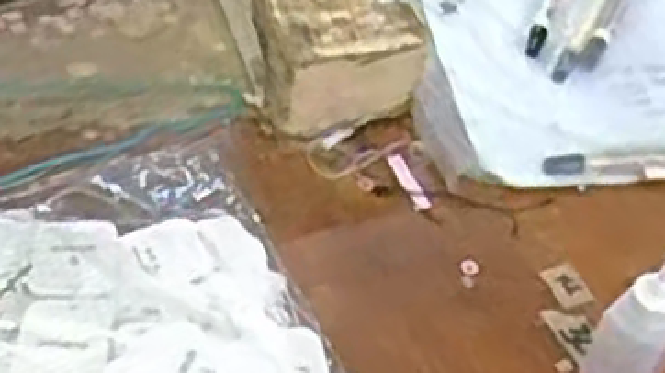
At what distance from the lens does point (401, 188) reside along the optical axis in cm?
80.6

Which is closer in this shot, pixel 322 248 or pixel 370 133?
pixel 322 248

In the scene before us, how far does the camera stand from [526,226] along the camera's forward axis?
79.5 centimetres

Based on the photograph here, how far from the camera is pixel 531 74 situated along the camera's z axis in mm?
888

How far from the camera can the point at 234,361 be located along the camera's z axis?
2.126ft

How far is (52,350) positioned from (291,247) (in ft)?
0.568

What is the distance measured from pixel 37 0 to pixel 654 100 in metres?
0.459

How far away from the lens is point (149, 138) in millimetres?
803

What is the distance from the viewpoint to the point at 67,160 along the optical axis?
787 millimetres

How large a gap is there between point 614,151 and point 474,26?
5.84 inches

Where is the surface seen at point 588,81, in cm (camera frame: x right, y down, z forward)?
(18.9, -7.7, 89.0)

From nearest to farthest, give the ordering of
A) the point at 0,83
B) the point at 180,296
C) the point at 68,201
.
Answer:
the point at 180,296 < the point at 68,201 < the point at 0,83

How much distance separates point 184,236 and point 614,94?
348mm

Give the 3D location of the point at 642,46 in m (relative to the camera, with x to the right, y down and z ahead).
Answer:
(0.234, -0.106, 0.913)

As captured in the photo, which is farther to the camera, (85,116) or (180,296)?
(85,116)

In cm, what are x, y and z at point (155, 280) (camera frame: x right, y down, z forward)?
(-10.2, 5.4, 69.5)

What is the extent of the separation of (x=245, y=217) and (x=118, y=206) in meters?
0.081

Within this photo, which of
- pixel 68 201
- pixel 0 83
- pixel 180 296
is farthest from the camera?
pixel 0 83

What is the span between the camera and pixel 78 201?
76.1 cm

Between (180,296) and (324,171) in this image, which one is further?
(324,171)

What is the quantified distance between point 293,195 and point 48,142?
167 millimetres

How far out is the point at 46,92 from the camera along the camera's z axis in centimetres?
83.5

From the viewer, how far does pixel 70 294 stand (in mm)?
675
